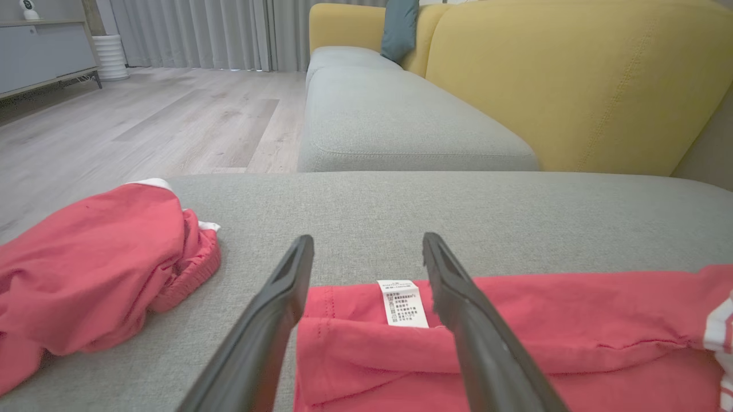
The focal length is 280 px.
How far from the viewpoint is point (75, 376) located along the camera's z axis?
16.1cm

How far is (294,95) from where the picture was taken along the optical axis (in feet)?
7.676

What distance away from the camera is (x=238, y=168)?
3.915ft

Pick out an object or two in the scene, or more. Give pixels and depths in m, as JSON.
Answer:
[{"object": "label", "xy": [402, 304], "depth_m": 0.189}]

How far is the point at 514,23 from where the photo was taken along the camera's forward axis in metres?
0.803

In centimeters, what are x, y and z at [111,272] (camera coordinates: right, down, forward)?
(-15.6, 3.3, 16.5)

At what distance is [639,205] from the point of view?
36.5 cm

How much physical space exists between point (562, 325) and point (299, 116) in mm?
1935

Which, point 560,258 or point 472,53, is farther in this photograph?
point 472,53

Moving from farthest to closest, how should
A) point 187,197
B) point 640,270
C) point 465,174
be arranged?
point 465,174, point 187,197, point 640,270

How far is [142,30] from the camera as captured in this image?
2872mm

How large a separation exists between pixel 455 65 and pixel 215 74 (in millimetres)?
2813

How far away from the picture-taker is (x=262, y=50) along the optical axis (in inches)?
122.47

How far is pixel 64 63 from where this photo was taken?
1826 millimetres

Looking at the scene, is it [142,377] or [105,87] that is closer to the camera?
[142,377]

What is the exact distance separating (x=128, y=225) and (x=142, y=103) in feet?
7.649

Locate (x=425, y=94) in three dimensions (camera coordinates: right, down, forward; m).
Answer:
(0.201, -0.424, 0.945)

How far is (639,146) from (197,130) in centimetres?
182.9
